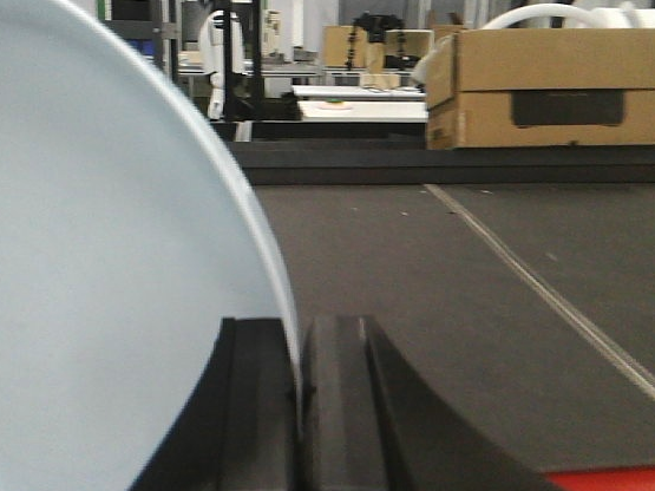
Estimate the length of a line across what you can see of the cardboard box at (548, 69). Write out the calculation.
Real size: about 27.4 cm
Opposite edges: (548, 28), (550, 144)
Size in pixels = sqrt((550 - 548)^2 + (144 - 28)^2) = 116 px
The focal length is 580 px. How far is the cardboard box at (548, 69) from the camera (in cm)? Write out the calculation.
Depth = focal length * real size / size in pixels = 580 * 27.4 / 116 = 137.0 cm
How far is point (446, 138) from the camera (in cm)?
145.8
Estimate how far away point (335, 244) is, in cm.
97.3
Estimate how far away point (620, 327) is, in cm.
72.6
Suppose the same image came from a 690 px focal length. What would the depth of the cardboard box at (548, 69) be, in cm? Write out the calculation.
Depth = focal length * real size / size in pixels = 690 * 27.4 / 116 = 163.0 cm
